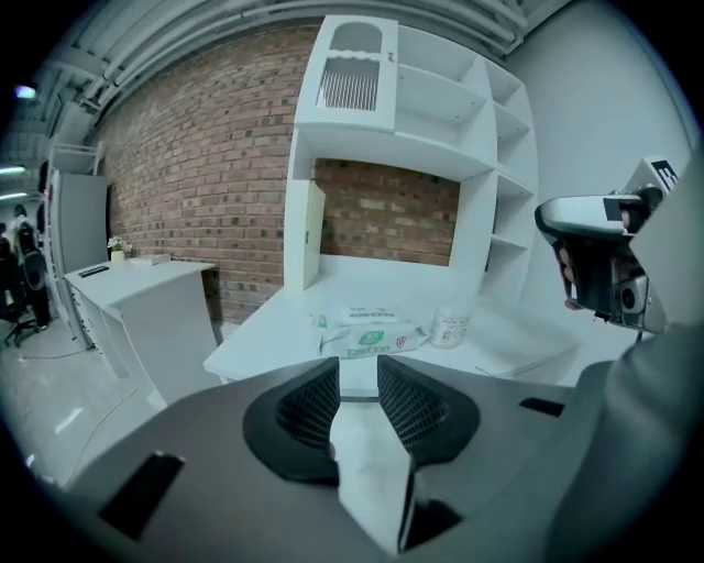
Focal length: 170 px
[request] How far apart, point to point, are the spot at pixel (215, 348) and the wipes pack at (369, 330)? Roughly is fine. Tell me briefly.
[reply] Just about 41 in.
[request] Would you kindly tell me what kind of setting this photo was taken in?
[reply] It is an indoor room with exposed ceiling pipes, a brick wall and white furniture.
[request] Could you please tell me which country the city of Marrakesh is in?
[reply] Marrakesh is in Morocco.
[request] Verify: the wipes pack at (369, 330) has smaller depth from the camera than the spot at pixel (496, 252). (Y/N)
[reply] Y
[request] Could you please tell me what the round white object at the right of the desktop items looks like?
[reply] It looks like a small white tub or jar with printing on its side.
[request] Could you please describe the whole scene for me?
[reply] A gripper with dark, textured fingers points towards a white desk that holds a soft white and green pack and a white tub. White shelving with a glass-fronted cabinet rises above the desk, in front of a brick wall. Another white table stands to the left, and a second gripper-like device is visible on the right.
[request] Give the depth of the small white tub at (449, 328) relative to the camera. Roughly is fine. Tell me briefly.
[reply] The small white tub at (449, 328) sits about 10 in away.
